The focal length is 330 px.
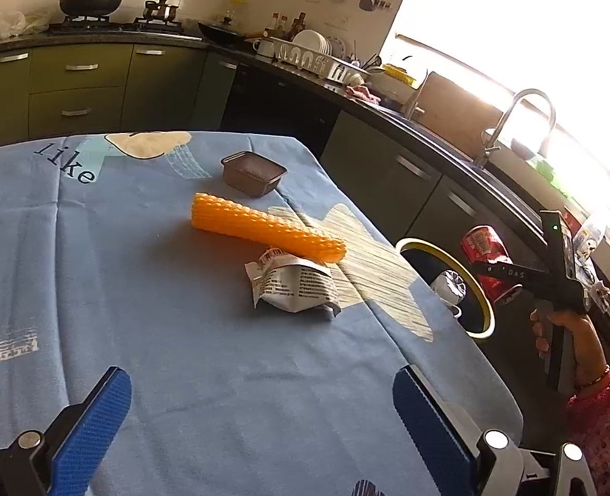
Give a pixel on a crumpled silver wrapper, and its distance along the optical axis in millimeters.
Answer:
[293,288], 260 millimeters

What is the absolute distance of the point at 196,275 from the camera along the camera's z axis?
0.253m

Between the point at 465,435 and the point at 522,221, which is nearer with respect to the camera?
the point at 465,435

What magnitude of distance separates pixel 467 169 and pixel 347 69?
78.5cm

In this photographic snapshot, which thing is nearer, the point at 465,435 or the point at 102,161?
the point at 465,435

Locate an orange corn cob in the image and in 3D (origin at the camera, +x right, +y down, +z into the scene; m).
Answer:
(265, 228), at (-0.032, -0.017, 0.271)

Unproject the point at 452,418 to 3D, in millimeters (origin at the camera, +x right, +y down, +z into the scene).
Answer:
(43, 46, 76)

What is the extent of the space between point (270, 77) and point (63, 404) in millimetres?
1294

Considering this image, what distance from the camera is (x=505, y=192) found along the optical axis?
102.8 centimetres

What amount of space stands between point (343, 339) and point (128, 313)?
0.171m

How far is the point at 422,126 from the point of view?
4.190 ft

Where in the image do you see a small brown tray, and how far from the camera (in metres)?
(252, 172), 0.409 metres

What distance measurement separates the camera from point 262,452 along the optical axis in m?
0.163

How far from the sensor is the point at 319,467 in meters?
0.168

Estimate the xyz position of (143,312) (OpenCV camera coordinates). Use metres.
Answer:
(-0.113, 0.044, 0.204)

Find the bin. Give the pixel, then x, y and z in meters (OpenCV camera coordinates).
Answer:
(480, 304), at (0.343, 0.097, 0.556)

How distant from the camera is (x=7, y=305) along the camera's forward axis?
0.152 metres

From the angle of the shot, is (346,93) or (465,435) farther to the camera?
(346,93)

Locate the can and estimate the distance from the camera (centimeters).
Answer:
(483, 242), 42.1 centimeters

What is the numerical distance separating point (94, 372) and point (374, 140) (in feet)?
3.158

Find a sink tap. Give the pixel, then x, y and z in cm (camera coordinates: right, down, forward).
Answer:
[499,130], at (75.2, -46.0, 101.9)

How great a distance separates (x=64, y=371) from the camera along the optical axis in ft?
0.474

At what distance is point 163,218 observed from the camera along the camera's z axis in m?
0.292
